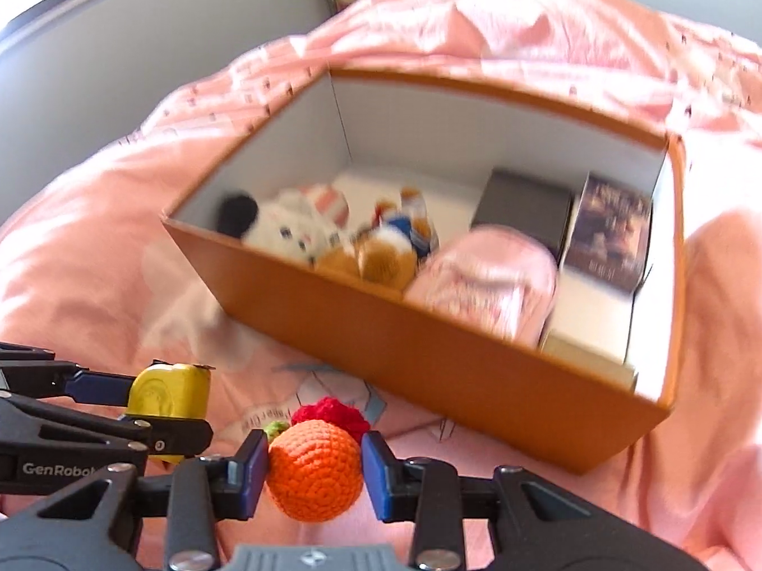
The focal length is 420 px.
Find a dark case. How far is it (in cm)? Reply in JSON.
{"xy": [526, 210], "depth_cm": 28.2}
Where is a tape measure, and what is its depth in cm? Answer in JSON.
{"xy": [170, 392], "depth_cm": 18.7}
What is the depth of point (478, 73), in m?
0.441
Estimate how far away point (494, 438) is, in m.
0.220
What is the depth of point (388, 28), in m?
0.546
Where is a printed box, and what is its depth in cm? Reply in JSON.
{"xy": [610, 232], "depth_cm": 23.2}
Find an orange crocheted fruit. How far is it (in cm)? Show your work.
Location: (315, 470)
Endpoints: (314, 419), (314, 523)
Size in pixels = 523 - 419 = 104 px
Actual size ~ 3.2 cm
Depth = focal length * actual size / size in pixels = 420 * 3.2 / 104 = 12.9 cm
